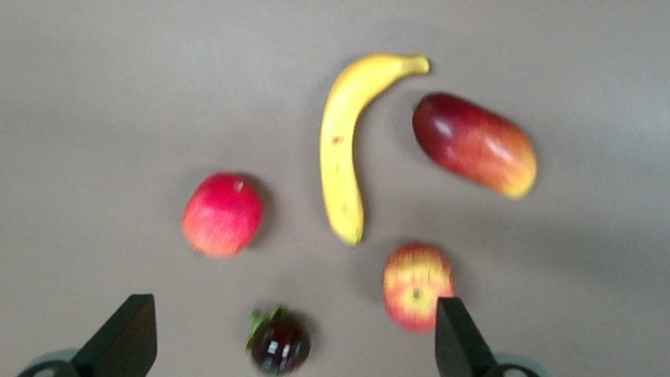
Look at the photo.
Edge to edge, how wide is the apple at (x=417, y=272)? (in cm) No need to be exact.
approximately 6 centimetres
